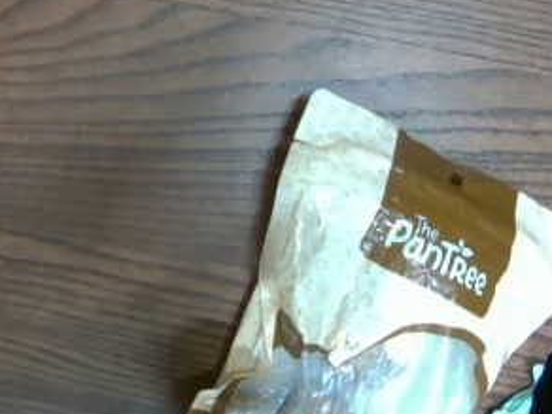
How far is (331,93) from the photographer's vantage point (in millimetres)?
296

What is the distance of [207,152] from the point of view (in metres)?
0.293

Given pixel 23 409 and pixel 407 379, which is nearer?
pixel 407 379

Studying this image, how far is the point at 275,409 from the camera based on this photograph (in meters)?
0.276

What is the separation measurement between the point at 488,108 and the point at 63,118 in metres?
0.205

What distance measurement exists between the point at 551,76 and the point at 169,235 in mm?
200

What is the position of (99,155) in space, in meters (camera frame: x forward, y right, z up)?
(0.289, -0.085, 0.025)

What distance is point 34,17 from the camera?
281mm

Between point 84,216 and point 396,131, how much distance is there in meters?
0.151

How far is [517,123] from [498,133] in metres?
0.010

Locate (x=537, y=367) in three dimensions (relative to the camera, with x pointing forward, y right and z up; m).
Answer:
(0.313, 0.126, -0.077)

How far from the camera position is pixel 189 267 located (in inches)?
11.66

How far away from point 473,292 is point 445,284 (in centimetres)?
1.4

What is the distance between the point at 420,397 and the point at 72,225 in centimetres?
17.7

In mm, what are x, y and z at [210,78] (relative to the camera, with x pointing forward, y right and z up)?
(290, -32, 62)

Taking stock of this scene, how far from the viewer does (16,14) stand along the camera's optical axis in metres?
0.280

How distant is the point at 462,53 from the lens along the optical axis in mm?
299

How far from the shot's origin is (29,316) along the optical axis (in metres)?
0.292

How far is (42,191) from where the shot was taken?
0.288 metres

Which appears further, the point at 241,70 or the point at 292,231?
the point at 241,70
